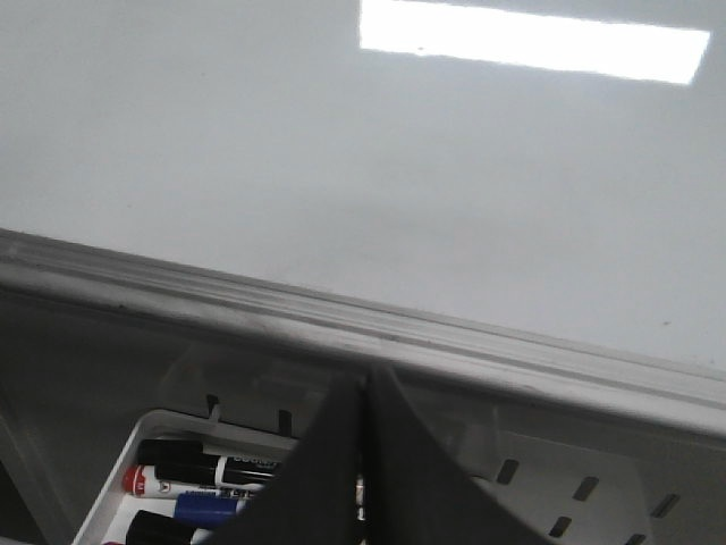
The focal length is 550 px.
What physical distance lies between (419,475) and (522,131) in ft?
0.511

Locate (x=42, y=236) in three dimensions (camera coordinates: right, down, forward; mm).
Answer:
(-121, -9, 208)

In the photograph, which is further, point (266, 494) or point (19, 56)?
point (19, 56)

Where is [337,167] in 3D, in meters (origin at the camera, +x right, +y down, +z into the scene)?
(-0.011, -0.035, 0.207)

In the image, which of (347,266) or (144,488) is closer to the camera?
(347,266)

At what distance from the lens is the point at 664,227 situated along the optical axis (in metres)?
0.195

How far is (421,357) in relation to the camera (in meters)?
0.196

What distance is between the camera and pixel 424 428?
9.0cm

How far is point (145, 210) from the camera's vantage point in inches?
8.34

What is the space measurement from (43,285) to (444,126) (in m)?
0.158

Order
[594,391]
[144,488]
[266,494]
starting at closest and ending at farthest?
[266,494] → [594,391] → [144,488]

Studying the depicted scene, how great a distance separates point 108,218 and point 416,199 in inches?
4.61

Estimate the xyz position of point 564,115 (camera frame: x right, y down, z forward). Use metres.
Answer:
(0.071, -0.052, 0.202)

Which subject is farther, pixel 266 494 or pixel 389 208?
pixel 389 208

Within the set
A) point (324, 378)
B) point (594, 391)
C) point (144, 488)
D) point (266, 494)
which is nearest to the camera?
point (266, 494)

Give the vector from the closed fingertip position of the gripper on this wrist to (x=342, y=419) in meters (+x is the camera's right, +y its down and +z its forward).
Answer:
(-0.005, -0.006, -0.026)

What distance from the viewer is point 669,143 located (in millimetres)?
199

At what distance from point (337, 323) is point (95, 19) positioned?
0.152m

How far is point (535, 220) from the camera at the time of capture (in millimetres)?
199

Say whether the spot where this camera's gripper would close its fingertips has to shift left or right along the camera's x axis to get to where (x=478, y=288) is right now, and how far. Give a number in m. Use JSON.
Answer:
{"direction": "right", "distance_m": 0.039}

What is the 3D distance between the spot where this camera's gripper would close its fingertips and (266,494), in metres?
0.047

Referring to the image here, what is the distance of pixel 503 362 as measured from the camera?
0.642 ft

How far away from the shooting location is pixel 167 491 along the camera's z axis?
0.298 metres

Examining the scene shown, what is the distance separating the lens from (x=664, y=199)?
19.6cm

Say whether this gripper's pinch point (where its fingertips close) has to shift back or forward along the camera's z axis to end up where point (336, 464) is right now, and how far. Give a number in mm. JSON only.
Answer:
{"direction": "back", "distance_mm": 39}

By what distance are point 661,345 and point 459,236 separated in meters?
0.078

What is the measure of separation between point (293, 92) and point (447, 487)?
170mm
